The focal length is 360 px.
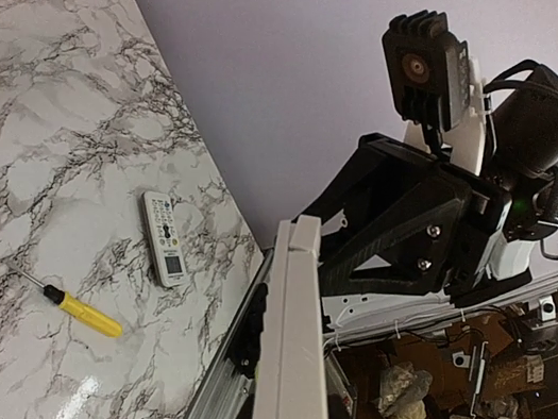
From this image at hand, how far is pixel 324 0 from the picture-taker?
0.57m

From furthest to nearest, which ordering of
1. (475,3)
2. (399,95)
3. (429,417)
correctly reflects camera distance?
(429,417) → (475,3) → (399,95)

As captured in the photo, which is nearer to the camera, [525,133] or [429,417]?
[525,133]

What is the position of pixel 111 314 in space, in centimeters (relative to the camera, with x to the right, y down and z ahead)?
(-19.0, 11.6, 36.4)

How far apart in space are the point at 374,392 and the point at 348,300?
1685 mm

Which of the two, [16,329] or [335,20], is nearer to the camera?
[16,329]

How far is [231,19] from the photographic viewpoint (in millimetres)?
615

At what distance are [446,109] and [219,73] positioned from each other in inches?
23.22

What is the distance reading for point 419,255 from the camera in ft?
0.59

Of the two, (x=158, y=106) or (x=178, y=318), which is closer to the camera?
(x=178, y=318)

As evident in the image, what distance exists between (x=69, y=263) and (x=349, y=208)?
1.013ft

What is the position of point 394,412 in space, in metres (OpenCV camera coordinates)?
(0.685, 1.202, 1.829)

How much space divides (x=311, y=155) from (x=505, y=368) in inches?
108.15

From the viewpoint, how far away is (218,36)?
633 mm

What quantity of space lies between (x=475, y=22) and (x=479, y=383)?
2.409ft

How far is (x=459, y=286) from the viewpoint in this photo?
184mm

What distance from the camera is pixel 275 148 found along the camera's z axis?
695 millimetres

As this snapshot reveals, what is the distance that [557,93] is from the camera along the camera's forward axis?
0.547 feet

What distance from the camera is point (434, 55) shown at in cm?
13.2

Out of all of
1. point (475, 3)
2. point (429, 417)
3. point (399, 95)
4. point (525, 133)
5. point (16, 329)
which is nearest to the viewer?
point (399, 95)

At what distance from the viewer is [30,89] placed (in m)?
0.34

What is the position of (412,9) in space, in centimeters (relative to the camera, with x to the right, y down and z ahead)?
(23.3, -35.6, 53.9)

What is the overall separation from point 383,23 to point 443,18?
19.98 inches
